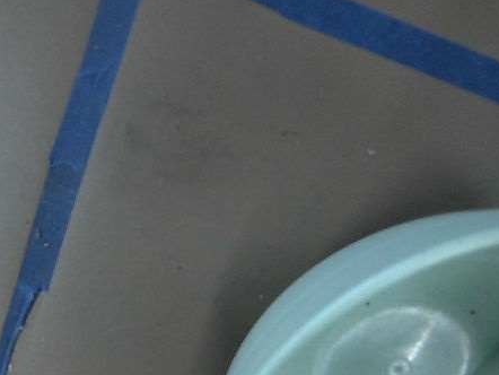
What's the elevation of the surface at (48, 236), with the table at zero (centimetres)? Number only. 0.0
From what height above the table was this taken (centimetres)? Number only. 15.2
